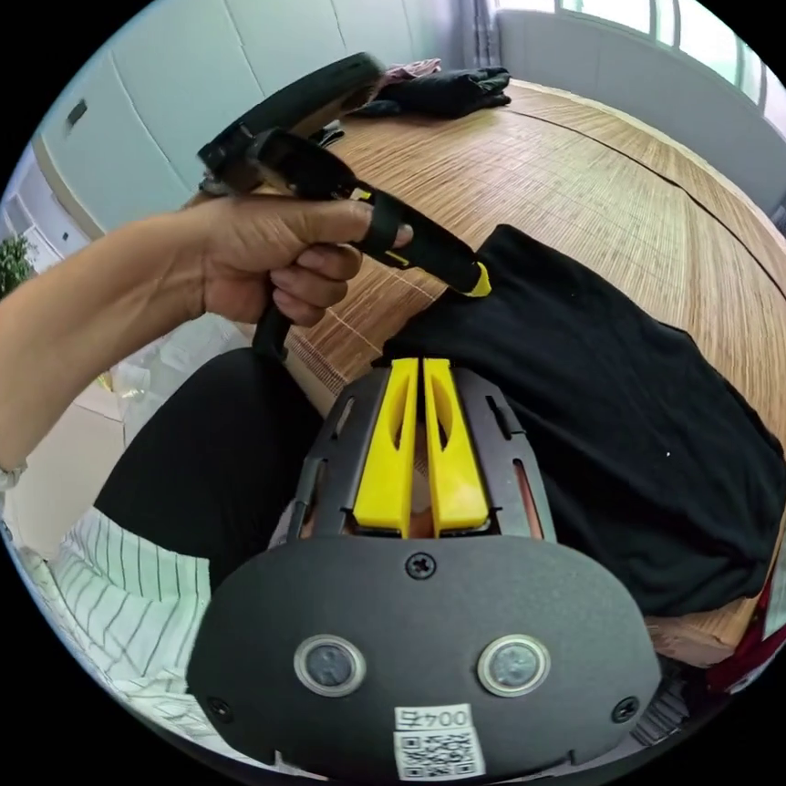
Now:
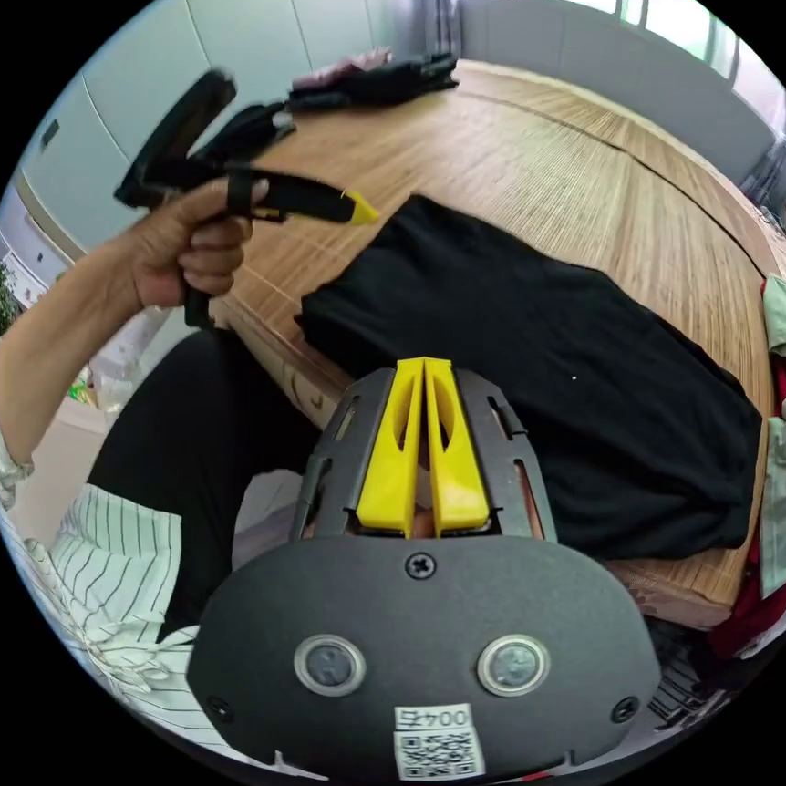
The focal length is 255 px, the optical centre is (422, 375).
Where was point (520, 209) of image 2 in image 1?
[603, 251]
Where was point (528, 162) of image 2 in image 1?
[600, 196]
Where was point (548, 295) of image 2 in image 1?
[646, 360]
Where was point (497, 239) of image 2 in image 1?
[596, 290]
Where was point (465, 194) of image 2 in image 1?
[546, 228]
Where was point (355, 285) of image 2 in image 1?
[447, 331]
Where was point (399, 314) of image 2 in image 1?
[503, 373]
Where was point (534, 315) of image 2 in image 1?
[636, 382]
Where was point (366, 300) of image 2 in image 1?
[462, 351]
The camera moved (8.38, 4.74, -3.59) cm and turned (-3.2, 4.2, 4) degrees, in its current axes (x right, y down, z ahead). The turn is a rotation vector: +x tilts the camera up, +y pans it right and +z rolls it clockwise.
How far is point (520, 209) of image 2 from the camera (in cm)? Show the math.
In image 1: (603, 251)
Lens distortion: too large to triangulate
Depth ≈ 36.3 cm
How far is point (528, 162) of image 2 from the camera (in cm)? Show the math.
In image 1: (600, 196)
Lens distortion: too large to triangulate
Depth ≈ 41.5 cm
